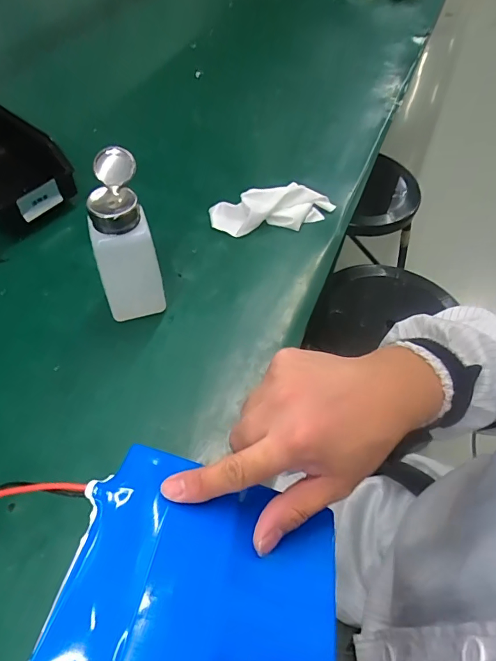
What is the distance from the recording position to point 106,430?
363 mm

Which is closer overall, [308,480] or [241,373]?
[308,480]

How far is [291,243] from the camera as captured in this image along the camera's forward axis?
1.639 ft

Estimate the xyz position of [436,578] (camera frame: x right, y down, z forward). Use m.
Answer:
(0.130, 0.172, 0.296)

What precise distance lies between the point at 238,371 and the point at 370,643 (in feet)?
0.83

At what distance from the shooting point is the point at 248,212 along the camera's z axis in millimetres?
498

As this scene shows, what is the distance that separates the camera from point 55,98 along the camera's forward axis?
5.495ft

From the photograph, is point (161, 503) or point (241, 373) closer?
point (161, 503)

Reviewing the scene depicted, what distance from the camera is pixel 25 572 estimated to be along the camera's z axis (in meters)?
0.30

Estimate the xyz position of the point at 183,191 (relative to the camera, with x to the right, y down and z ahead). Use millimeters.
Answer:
(-85, -185, 567)

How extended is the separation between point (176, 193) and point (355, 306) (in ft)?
1.32

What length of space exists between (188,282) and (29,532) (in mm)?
267

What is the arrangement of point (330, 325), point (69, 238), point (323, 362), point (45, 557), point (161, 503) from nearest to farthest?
1. point (161, 503)
2. point (323, 362)
3. point (45, 557)
4. point (69, 238)
5. point (330, 325)

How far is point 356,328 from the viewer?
30.40 inches

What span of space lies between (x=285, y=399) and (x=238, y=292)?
0.23 m

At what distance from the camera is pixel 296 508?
0.809ft

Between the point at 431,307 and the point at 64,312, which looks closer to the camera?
the point at 64,312

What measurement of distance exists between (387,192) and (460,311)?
29.14 inches

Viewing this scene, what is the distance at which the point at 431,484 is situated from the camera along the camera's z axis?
1.467ft

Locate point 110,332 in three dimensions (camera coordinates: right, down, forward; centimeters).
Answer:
(-13.4, 0.2, 41.8)

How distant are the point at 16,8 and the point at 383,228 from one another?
4.527 feet

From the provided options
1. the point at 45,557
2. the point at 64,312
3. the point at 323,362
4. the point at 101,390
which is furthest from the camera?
the point at 64,312

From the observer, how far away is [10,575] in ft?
0.98
